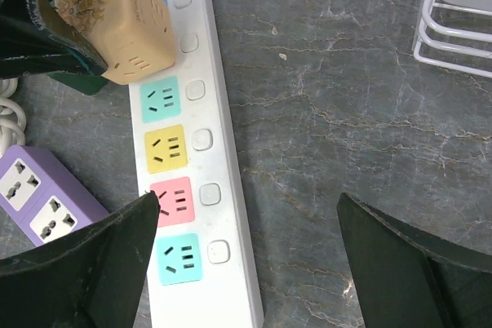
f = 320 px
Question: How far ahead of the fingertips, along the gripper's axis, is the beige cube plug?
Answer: 11.9 centimetres more.

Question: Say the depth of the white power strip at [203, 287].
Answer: 22.5 centimetres.

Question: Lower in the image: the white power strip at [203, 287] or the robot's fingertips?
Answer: In the image, the white power strip at [203, 287] appears lower than the robot's fingertips.

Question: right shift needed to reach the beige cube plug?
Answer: no

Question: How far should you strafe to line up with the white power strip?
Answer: About 3.3 centimetres to the left, I think.

